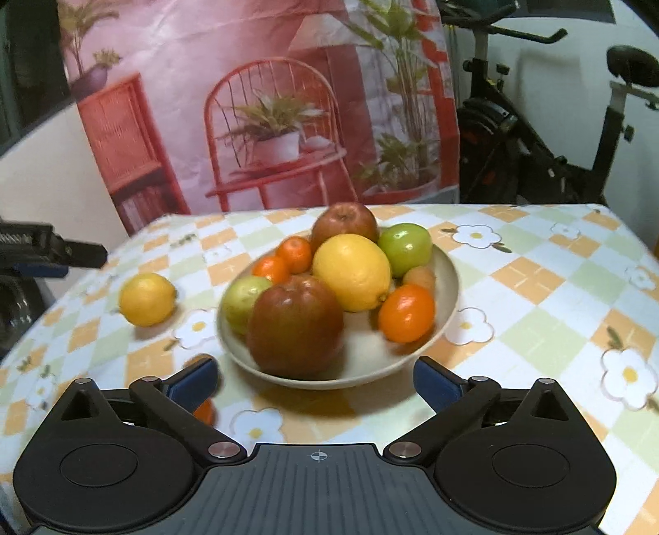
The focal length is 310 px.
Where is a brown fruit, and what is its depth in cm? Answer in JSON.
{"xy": [296, 322], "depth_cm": 17.0}
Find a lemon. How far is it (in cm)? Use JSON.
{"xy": [147, 298], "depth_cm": 26.6}
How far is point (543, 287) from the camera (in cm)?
21.1
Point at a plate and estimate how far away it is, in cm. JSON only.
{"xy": [367, 357], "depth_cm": 20.0}
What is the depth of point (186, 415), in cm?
6.9
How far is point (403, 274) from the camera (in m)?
0.243
